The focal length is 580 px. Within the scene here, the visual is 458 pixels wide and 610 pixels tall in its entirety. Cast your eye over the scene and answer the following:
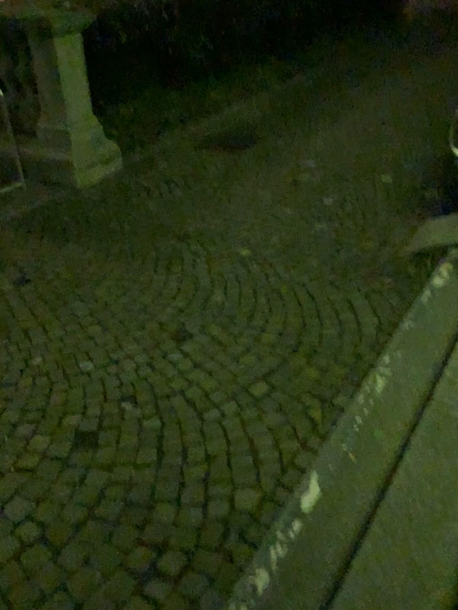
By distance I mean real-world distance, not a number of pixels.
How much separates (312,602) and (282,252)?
102 inches

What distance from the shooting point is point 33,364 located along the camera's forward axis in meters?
3.06

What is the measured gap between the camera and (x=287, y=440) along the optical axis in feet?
8.06

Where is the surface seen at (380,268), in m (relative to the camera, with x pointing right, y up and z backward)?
(0.98, 0.23, -3.71)

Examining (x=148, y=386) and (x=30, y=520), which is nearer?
(x=30, y=520)

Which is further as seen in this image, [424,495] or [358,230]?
[358,230]

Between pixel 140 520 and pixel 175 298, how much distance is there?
5.28 feet

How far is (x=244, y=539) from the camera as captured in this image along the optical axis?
2052 millimetres

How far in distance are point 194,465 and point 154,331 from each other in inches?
41.7

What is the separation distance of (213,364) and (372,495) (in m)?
1.17

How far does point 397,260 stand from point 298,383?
4.63ft

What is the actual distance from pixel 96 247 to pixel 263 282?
1.34m

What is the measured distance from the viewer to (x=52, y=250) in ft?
14.0

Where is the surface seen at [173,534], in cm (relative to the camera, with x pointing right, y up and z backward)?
(-20, -83, -212)

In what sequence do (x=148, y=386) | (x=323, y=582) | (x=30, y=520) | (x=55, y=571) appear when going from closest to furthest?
(x=323, y=582), (x=55, y=571), (x=30, y=520), (x=148, y=386)

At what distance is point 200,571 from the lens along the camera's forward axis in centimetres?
197

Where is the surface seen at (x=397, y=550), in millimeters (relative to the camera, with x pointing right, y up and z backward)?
(511, -746, -1762)

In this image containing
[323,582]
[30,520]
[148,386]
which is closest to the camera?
[323,582]

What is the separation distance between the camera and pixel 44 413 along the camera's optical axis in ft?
8.94

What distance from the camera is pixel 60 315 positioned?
3.47 meters

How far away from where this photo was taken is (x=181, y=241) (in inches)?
165

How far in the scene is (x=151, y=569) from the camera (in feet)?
6.57

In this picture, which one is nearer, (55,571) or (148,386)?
(55,571)
